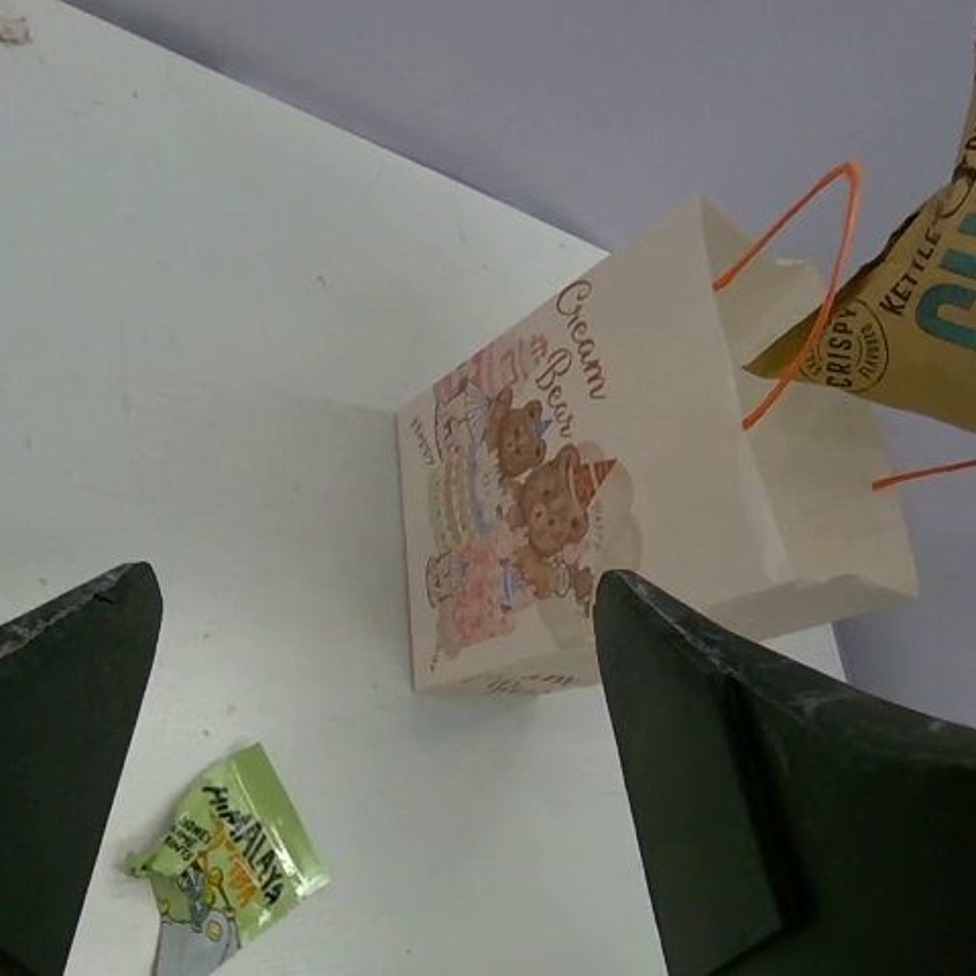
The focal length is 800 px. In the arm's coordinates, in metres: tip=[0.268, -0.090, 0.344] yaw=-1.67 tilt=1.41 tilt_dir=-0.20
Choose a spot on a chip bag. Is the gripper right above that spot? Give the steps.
Chip bag: pixel (948, 330)
Going straight down, the gripper lands at: (30, 790)
Gap right in the image: about 0.243 m
Gap up in the image: about 0.154 m
Image right, in the arm's axes = (cos(yaw), sin(yaw)) = (cos(-1.67), sin(-1.67)) = (-0.099, -0.995)
Image up, in the arm's axes = (-sin(yaw), cos(yaw)) = (0.995, -0.099)
Move = gap right * image right + gap up * image up = 0.243 * (-0.099, -0.995) + 0.154 * (0.995, -0.099) = (0.129, -0.257) m
Goal = tip + move = (0.268, -0.090) + (0.129, -0.257) = (0.397, -0.347) m
Distance to move = sqrt(0.129^2 + (-0.257)^2) = 0.288 m
Lined up (within 0.02 m)? 0.288 >= 0.02, so no
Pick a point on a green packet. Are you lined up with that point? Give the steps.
Green packet: pixel (238, 863)
Going straight down, the gripper lands at: (30, 790)
Gap right in the image: about 0.110 m
Gap up in the image: about -0.028 m
Image right, in the arm's axes = (cos(yaw), sin(yaw)) = (cos(-1.67), sin(-1.67)) = (-0.099, -0.995)
Image up, in the arm's axes = (-sin(yaw), cos(yaw)) = (0.995, -0.099)
Move = gap right * image right + gap up * image up = 0.110 * (-0.099, -0.995) + (-0.028) * (0.995, -0.099) = (-0.039, -0.107) m
Goal = tip + move = (0.268, -0.090) + (-0.039, -0.107) = (0.229, -0.197) m
Distance to move = sqrt((-0.039)^2 + (-0.107)^2) = 0.114 m
Lined up (within 0.02 m)? 0.114 >= 0.02, so no
